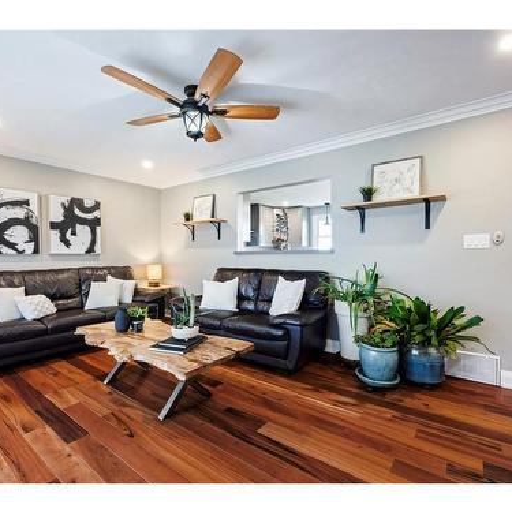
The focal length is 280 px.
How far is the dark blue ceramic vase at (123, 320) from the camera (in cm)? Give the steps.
Edge pixels: (121, 307), (123, 333)
True span ~ 23.0 cm
Span in pixels = sqrt((123 - 121)**2 + (333 - 307)**2) = 26 px
Depth = focal length * true span / span in pixels = 280 * 23.0 / 26 = 247.7 cm
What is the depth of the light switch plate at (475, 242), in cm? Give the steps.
Edge pixels: (462, 241), (491, 241)
True span ~ 25.8 cm
Span in pixels = 491 - 462 = 29 px
Depth = focal length * true span / span in pixels = 280 * 25.8 / 29 = 249.1 cm
